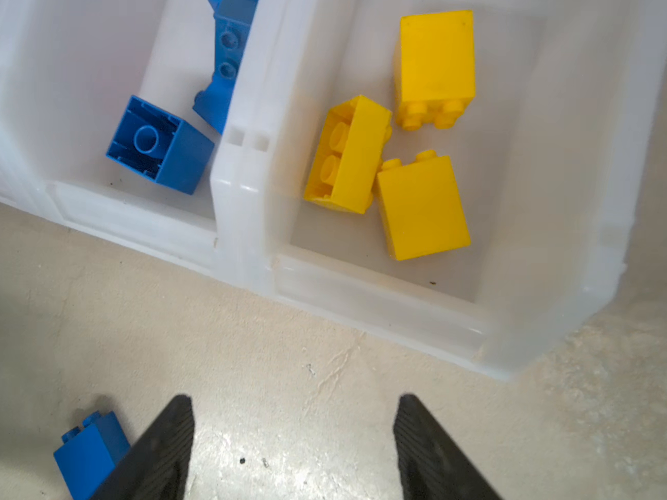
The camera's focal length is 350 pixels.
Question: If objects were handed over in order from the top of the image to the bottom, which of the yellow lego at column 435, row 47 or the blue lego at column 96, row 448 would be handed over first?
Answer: the yellow lego

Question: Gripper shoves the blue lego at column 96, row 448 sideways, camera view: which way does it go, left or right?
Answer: left

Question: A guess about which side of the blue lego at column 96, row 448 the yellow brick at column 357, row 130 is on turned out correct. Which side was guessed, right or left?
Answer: right

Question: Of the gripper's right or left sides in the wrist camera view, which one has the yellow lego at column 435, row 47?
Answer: right

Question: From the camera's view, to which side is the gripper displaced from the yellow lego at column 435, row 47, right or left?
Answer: left

